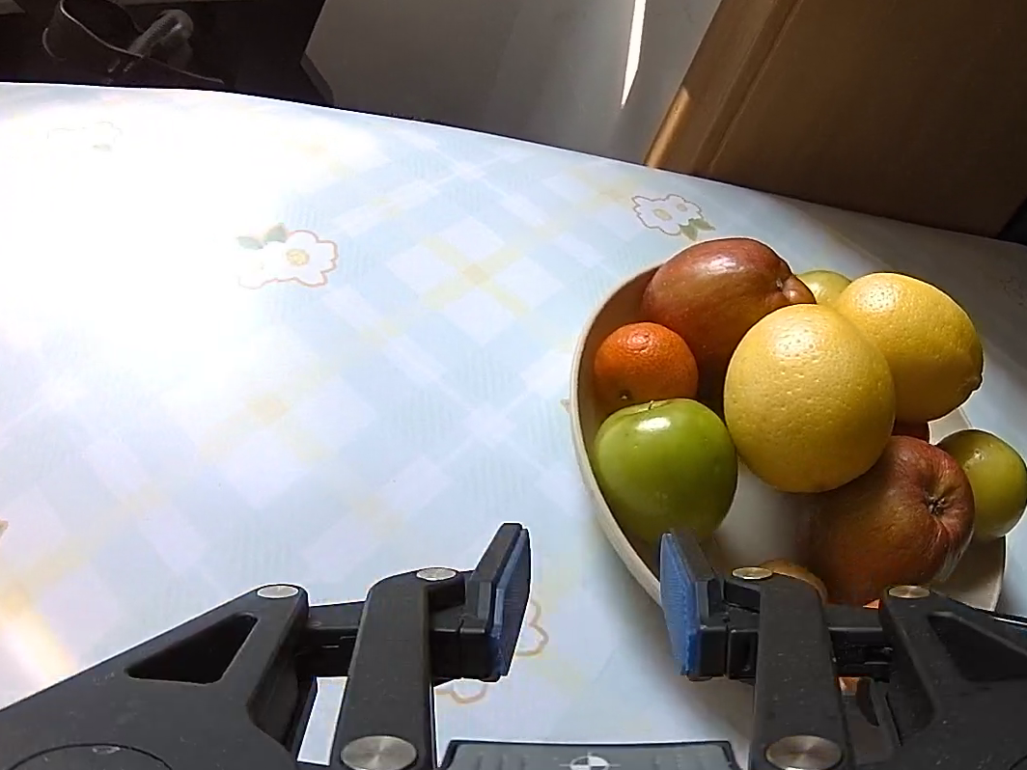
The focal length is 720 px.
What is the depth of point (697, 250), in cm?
28.1
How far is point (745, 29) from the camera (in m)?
0.402
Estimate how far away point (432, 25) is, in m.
0.906
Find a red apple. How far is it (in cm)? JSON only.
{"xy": [902, 521], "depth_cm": 22.1}
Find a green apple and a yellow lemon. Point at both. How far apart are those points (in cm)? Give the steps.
Green apple: at (665, 460), depth ≈ 22.5 cm
Yellow lemon: at (810, 391), depth ≈ 21.8 cm
Difference in the image plane ≈ 5.0 cm
Depth difference = 22.5 - 21.8 = 0.7 cm
Distance = √(difference in the image plane² + depth difference²) = √(5.0² + 0.7²) = 5.0 cm
